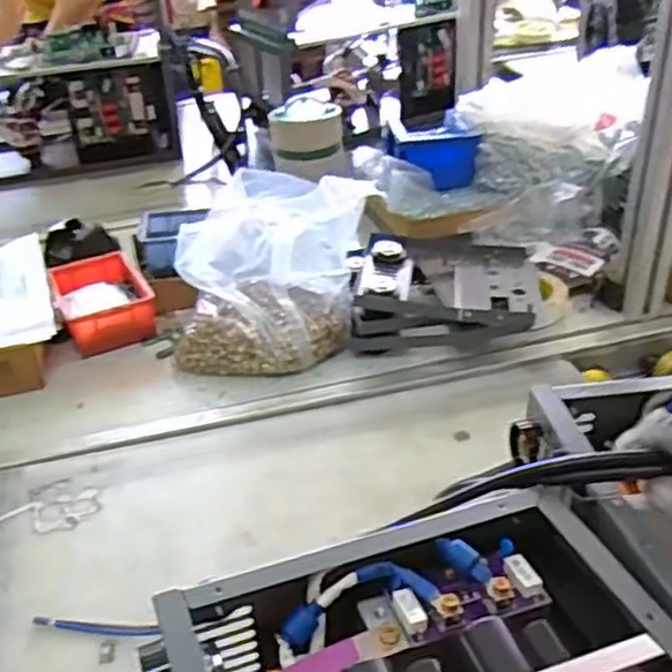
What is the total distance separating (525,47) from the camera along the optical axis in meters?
1.870

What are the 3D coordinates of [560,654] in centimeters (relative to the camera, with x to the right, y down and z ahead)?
(11.3, 16.0, 38.2)

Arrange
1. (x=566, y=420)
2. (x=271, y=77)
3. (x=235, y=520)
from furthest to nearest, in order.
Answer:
1. (x=271, y=77)
2. (x=235, y=520)
3. (x=566, y=420)

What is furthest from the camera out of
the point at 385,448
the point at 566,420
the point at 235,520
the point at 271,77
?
the point at 271,77

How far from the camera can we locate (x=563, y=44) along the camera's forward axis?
187.6cm

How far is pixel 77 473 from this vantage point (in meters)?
0.678

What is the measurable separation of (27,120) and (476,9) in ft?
2.557

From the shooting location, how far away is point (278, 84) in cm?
128.4

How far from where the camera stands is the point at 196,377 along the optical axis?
2.570 ft

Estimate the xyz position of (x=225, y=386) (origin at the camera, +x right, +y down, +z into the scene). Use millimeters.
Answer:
(-112, 51, 768)

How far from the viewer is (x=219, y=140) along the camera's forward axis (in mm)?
1463

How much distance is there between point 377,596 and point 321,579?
0.034 meters

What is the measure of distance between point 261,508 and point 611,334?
434 millimetres

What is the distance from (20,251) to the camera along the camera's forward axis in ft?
2.977

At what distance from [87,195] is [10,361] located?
2.123ft

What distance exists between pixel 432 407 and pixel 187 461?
0.235 m

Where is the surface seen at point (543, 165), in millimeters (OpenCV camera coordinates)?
(257, -211, 969)

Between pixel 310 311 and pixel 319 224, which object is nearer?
pixel 319 224

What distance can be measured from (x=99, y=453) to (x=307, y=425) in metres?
0.195

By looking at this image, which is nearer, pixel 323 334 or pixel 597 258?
pixel 323 334

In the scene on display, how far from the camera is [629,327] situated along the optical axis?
836mm

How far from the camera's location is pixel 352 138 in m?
1.430

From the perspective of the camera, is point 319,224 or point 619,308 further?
point 619,308
